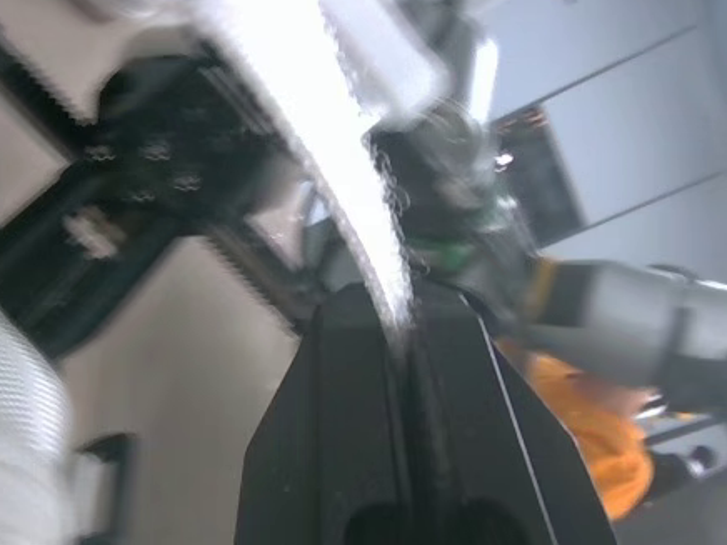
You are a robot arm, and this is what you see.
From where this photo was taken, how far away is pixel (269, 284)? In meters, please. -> 0.176 meters
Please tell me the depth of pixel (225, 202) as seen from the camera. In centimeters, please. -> 16.2 centimeters
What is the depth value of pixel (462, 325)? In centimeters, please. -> 7.4 centimeters
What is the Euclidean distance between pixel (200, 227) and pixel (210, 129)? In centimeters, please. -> 2.4 centimeters
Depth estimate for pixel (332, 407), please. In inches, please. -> 2.5 inches
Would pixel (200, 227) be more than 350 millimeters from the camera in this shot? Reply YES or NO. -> NO
